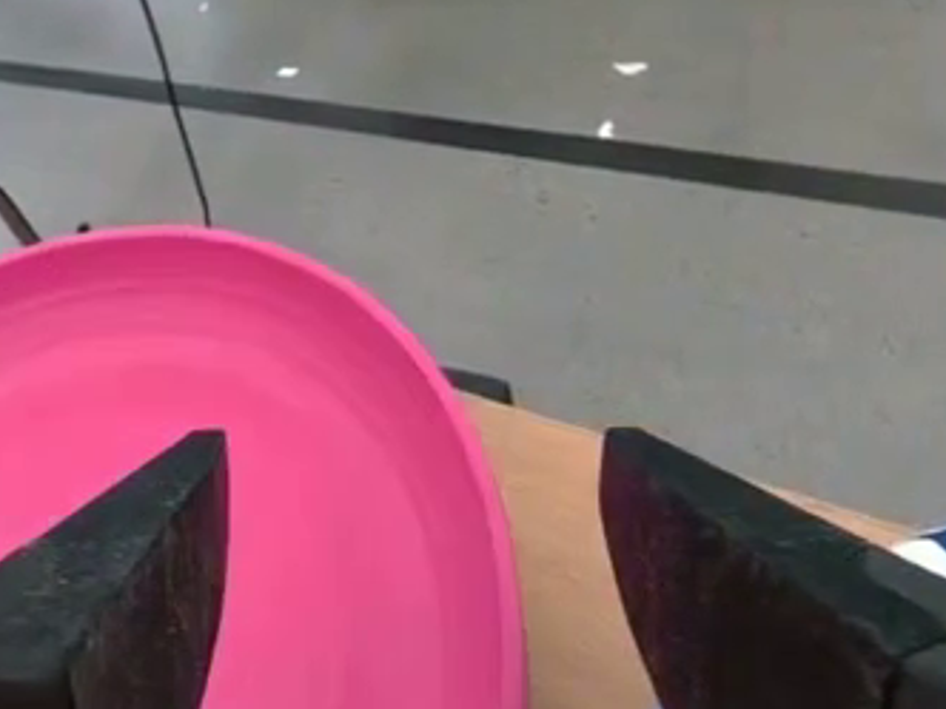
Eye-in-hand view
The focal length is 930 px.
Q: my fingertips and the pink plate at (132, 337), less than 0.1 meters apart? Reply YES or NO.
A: NO
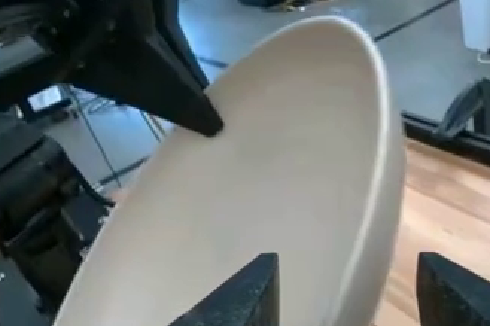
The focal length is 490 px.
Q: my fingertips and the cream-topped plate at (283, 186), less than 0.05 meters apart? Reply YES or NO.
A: NO
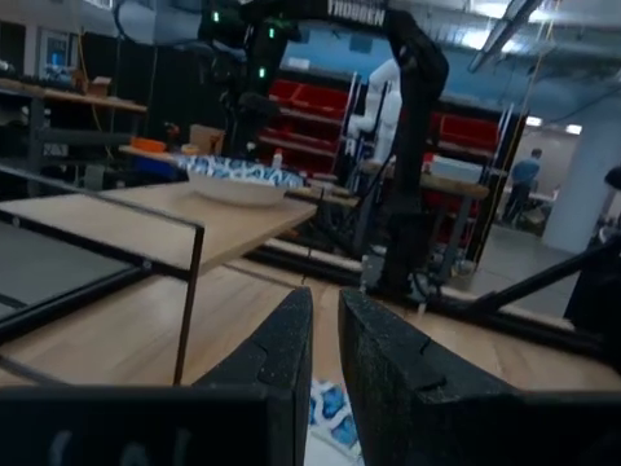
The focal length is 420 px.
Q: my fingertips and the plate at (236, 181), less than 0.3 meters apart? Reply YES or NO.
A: NO
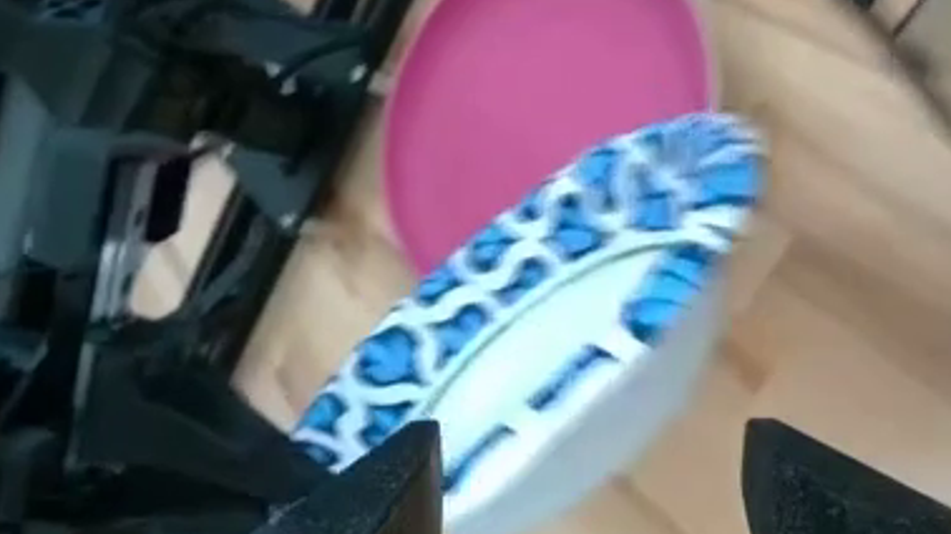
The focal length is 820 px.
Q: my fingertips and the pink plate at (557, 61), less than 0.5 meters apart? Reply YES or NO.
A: YES
